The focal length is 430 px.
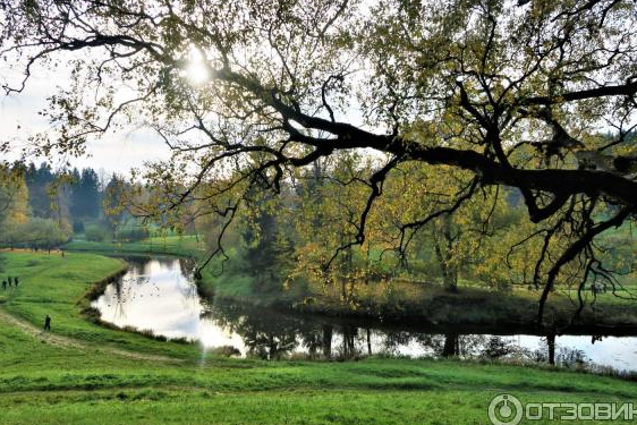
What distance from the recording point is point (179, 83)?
953cm

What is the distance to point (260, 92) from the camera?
29.8ft

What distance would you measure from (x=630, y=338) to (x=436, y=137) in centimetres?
3324

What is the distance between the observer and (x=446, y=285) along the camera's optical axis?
41099 millimetres

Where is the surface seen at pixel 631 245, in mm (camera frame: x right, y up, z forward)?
(11914, -1253, 16512)

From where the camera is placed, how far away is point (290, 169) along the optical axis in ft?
41.0

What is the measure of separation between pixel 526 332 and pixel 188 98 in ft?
110

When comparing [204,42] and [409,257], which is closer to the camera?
[204,42]

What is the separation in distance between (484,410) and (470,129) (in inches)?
386

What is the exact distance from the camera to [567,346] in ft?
101

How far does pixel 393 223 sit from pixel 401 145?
254 inches

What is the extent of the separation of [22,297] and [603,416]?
168 ft

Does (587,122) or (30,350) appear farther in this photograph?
(30,350)

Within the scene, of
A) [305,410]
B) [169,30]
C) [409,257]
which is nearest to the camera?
[169,30]

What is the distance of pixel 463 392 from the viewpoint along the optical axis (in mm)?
17595

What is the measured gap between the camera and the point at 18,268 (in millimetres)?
65781

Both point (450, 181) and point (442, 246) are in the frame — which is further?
point (442, 246)

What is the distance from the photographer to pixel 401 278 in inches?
1792

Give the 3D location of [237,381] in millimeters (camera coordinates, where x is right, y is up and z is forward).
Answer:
(-3608, -7520, 19257)

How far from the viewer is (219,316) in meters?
42.3

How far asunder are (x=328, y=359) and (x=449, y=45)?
72.2 ft

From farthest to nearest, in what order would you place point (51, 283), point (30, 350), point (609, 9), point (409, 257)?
1. point (51, 283)
2. point (409, 257)
3. point (30, 350)
4. point (609, 9)

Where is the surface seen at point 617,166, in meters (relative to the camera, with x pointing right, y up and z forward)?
(6.09, 0.95, 8.86)
